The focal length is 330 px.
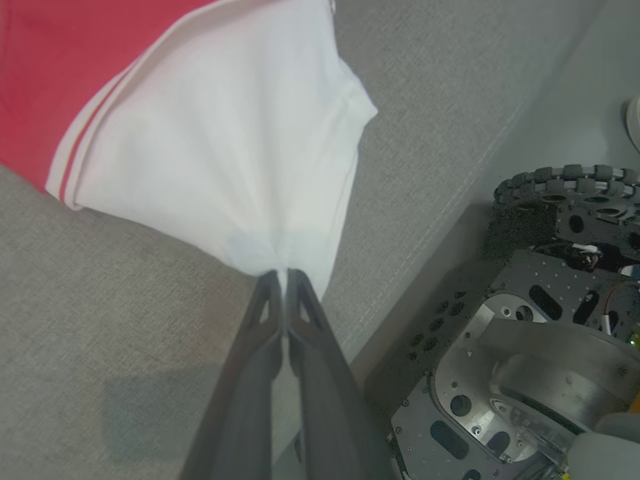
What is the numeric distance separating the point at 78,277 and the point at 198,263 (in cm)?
5.7

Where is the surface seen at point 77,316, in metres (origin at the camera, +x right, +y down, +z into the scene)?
(-0.117, 0.037, 0.147)

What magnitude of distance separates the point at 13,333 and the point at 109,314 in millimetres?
43

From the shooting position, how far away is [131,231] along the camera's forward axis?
159mm

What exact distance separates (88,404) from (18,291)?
0.064m

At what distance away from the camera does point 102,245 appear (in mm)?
154

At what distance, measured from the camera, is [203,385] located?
0.164 m

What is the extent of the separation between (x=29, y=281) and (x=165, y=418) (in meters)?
0.095

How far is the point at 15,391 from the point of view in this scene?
134 millimetres

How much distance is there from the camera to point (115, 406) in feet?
0.485

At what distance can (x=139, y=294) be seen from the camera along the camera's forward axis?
15.7 cm

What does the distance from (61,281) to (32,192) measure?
0.046 metres

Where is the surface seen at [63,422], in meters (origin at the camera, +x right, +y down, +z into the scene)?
(-0.122, 0.087, 0.139)

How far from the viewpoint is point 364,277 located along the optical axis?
187mm

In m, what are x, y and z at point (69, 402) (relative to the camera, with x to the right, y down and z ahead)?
(-0.119, 0.077, 0.141)

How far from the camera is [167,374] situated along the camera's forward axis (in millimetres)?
158

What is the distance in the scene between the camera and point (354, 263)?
0.610ft
